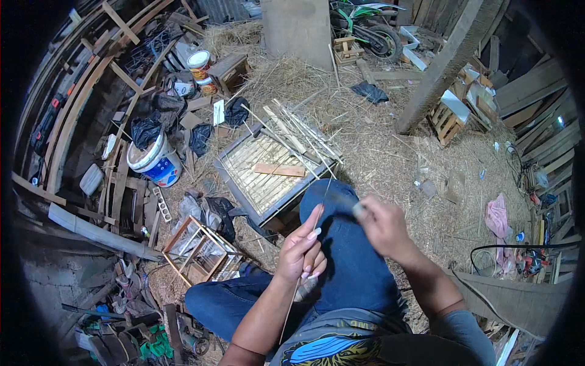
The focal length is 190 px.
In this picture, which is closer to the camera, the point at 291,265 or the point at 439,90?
the point at 291,265

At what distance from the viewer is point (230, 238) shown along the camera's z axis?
0.930 metres

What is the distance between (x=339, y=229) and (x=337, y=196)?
71 mm

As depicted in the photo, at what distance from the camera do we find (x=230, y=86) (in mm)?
1202

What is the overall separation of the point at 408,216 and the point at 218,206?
1043 millimetres

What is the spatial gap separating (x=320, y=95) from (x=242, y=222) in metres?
0.942

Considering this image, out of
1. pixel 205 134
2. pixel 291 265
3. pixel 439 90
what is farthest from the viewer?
pixel 205 134

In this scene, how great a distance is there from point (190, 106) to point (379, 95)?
1.436 meters

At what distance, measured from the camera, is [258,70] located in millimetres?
1173

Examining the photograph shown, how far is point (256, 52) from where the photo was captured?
1261mm

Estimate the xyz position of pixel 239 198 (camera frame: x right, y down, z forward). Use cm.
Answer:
(-21.8, 3.5, 66.1)

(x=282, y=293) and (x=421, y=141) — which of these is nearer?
(x=282, y=293)

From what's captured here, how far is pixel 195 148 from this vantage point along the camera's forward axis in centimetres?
110.7

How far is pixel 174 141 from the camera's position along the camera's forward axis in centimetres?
103.8

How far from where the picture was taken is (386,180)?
3.128 feet

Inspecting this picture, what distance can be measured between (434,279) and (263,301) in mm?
360

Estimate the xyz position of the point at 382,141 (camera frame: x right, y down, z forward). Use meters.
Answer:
(0.480, -0.271, 0.998)

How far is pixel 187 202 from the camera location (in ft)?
3.163

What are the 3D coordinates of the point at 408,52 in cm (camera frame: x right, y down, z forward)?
(101.2, -126.3, 117.4)

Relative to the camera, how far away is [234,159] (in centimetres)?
70.3

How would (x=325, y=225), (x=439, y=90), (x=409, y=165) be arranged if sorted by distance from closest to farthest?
(x=325, y=225), (x=439, y=90), (x=409, y=165)

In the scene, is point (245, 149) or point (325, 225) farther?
point (245, 149)

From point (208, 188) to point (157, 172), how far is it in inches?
14.11
